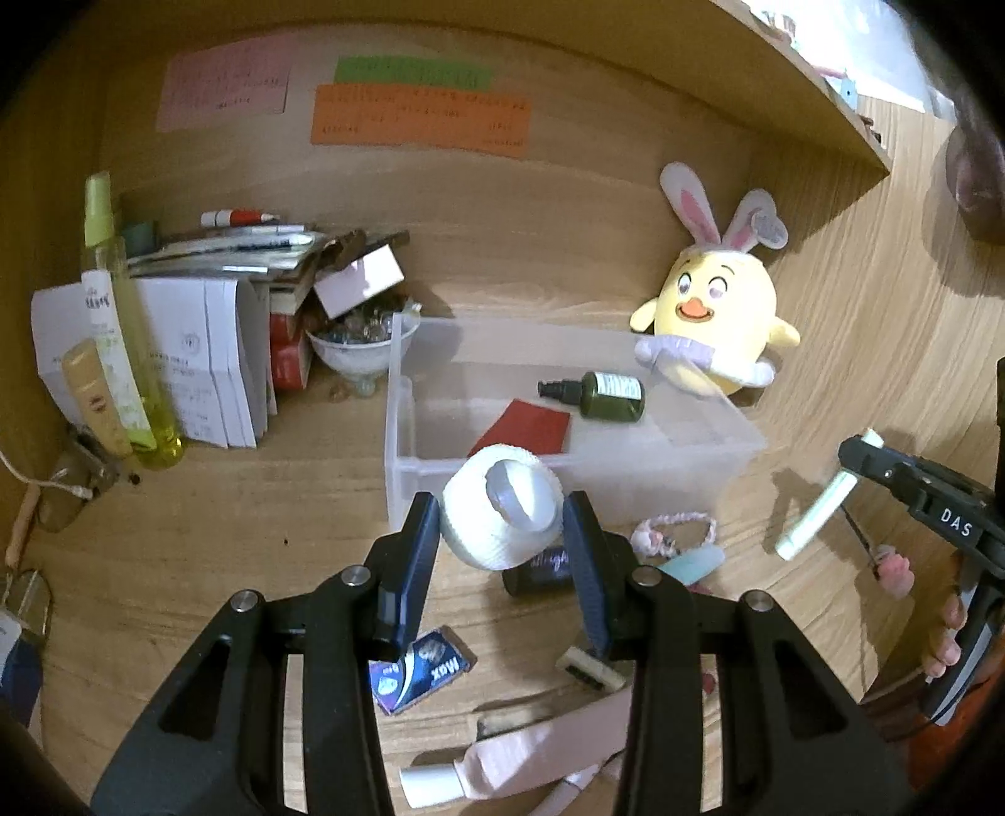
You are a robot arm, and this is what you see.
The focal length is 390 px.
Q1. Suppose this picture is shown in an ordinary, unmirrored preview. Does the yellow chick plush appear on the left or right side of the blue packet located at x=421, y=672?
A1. right

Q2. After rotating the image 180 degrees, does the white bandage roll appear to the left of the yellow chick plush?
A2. no

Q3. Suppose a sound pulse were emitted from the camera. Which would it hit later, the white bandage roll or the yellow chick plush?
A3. the yellow chick plush

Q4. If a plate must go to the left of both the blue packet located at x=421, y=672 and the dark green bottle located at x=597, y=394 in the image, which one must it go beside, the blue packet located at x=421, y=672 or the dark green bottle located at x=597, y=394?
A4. the blue packet

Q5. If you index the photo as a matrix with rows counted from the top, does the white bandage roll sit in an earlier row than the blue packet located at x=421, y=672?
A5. yes

